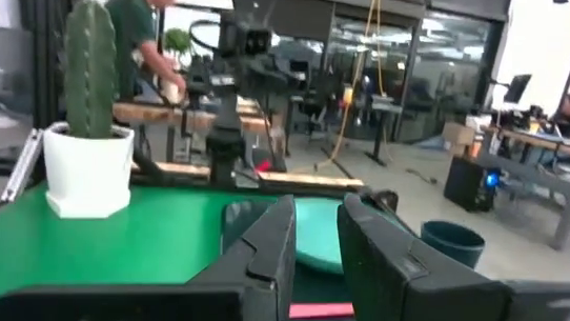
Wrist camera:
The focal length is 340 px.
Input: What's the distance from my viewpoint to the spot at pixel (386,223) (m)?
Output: approximately 0.083 m
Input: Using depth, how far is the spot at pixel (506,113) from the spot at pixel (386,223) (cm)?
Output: approximately 462.3 cm
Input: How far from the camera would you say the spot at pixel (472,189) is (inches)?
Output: approximately 138.4 in
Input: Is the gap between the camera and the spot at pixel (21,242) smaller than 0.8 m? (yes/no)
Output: yes
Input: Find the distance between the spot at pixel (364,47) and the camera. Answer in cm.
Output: approximately 512.9 cm
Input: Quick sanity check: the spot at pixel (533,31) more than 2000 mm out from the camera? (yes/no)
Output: yes
